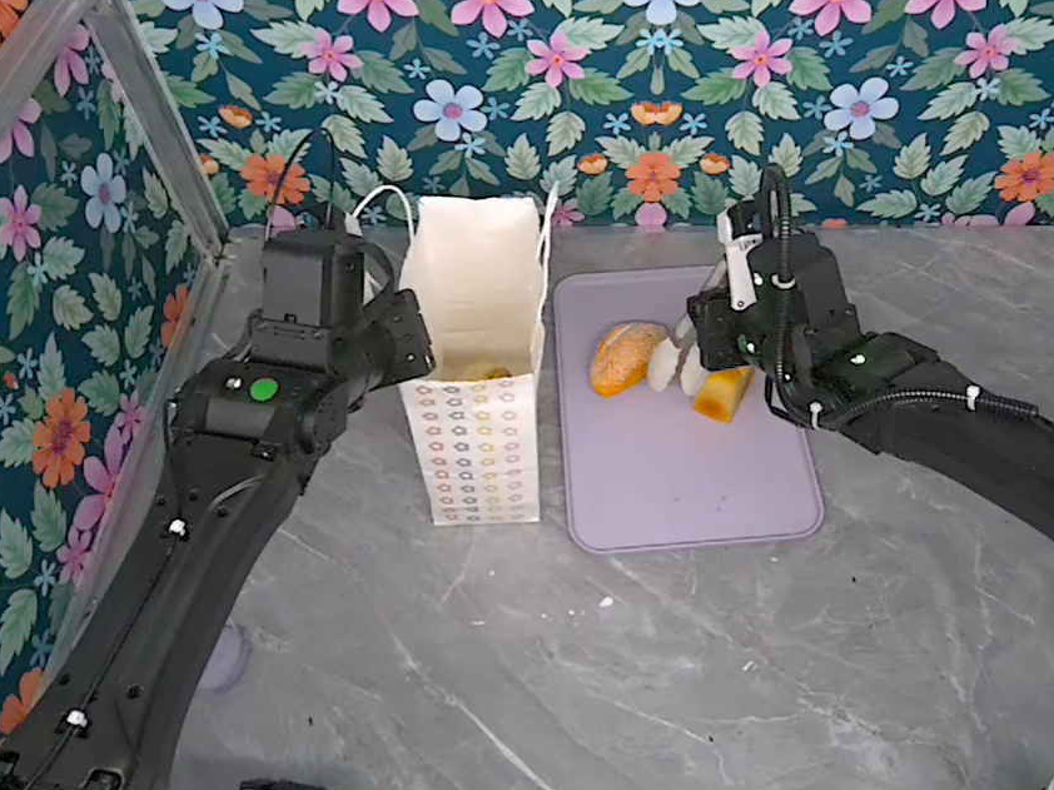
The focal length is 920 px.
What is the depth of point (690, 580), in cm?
92.9
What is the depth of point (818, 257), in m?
0.679
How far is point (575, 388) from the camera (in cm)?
107.9
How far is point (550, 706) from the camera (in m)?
0.856
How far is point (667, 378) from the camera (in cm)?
98.7
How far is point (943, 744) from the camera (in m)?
0.830
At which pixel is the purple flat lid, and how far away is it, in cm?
(230, 659), 86.2 cm
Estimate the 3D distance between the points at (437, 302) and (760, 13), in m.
0.478
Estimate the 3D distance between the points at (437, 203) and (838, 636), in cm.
57.4
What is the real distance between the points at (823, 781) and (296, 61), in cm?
92.8
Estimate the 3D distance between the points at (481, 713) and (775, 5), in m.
0.790
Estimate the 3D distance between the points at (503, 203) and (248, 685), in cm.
51.7
